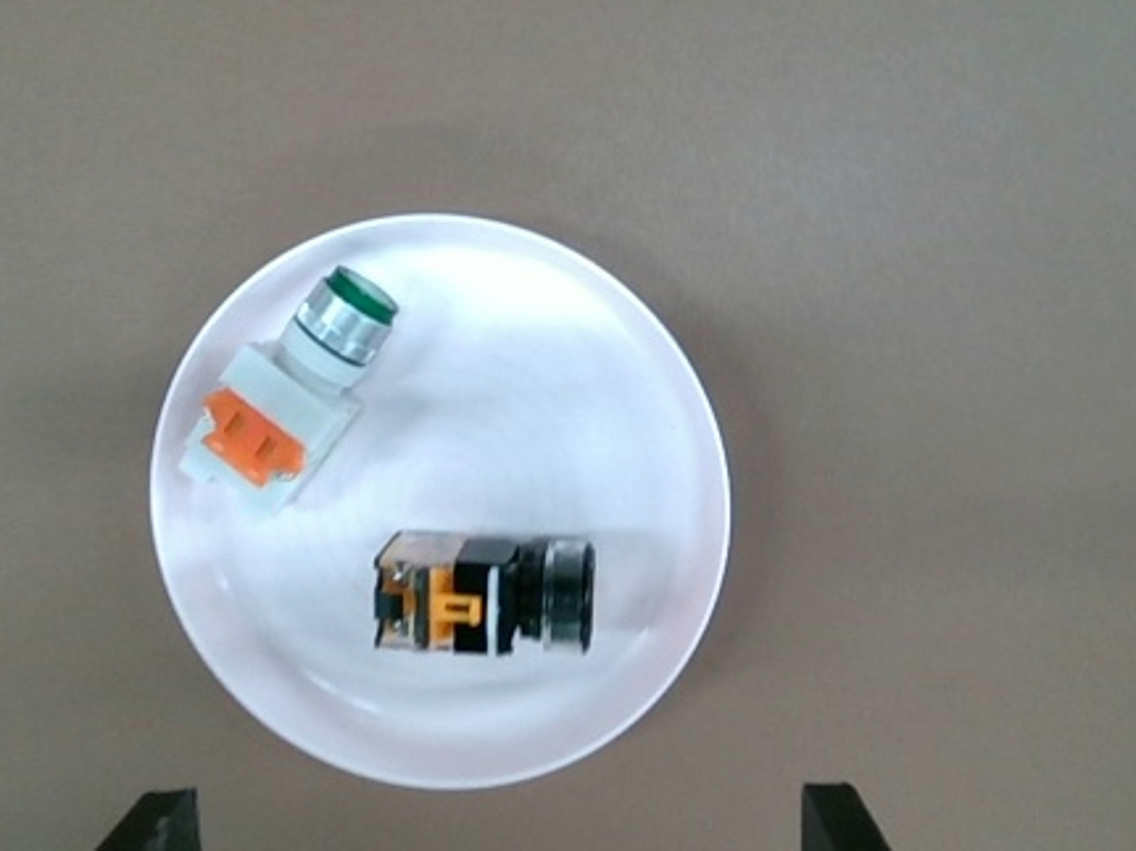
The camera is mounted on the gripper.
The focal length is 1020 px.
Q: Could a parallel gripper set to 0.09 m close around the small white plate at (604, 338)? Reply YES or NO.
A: NO
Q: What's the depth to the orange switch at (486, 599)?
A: 0.30 m
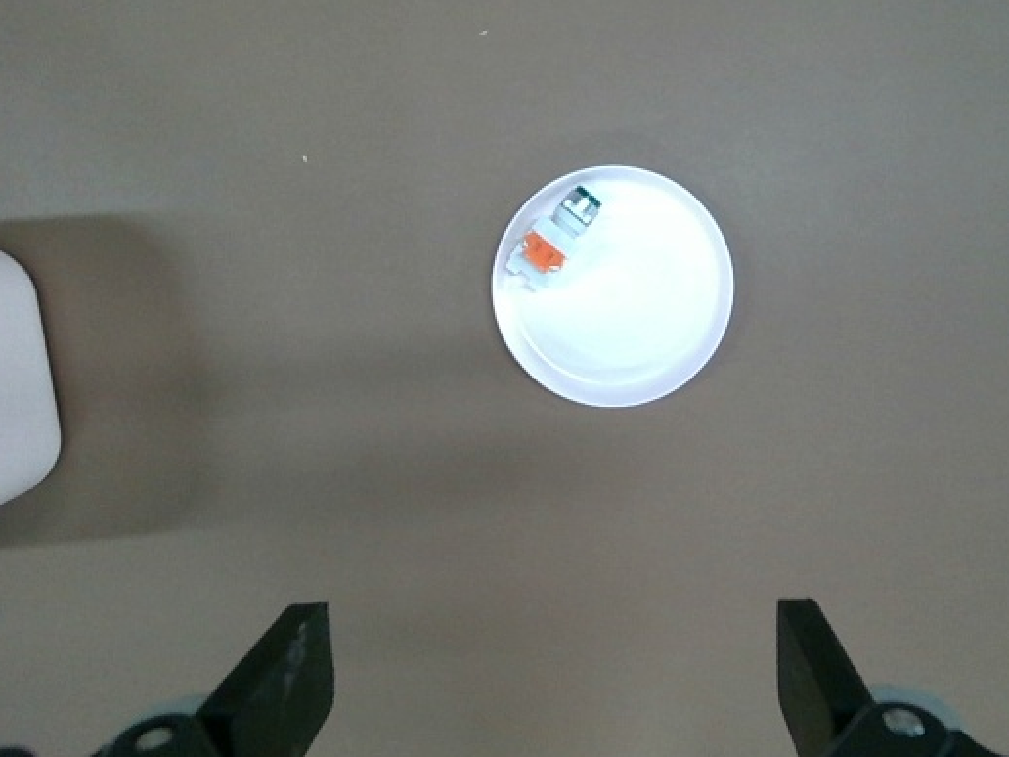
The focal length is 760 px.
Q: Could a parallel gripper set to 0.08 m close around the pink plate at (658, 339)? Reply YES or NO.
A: NO
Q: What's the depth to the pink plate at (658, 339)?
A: 0.59 m
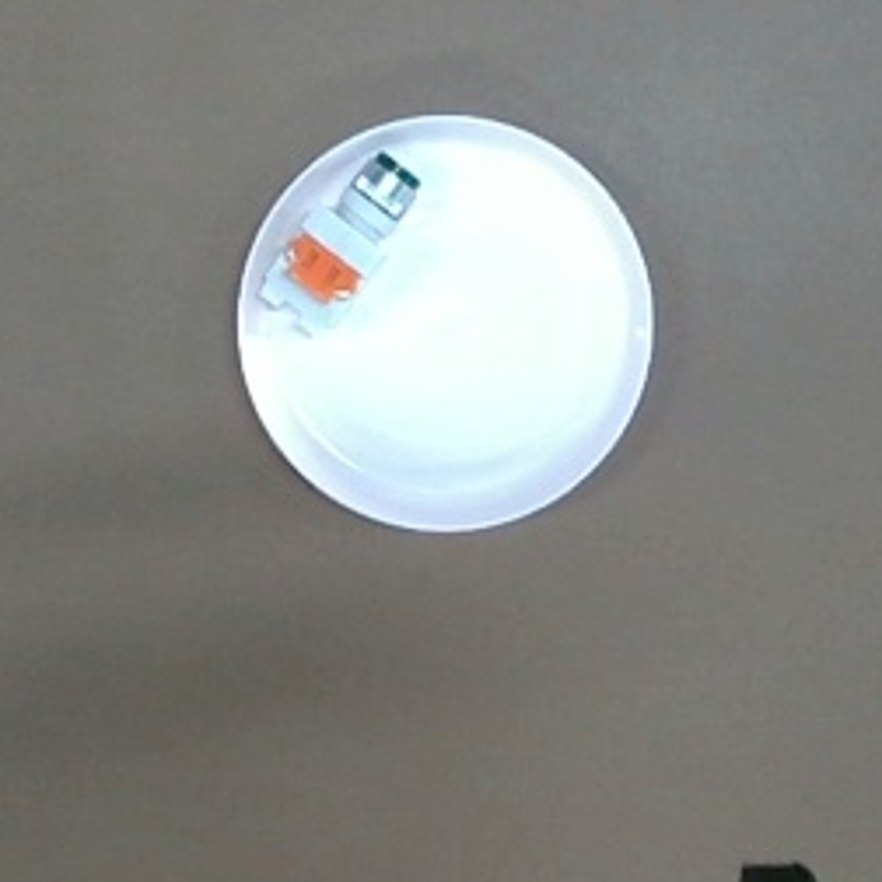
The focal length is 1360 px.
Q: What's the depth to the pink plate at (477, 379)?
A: 0.62 m
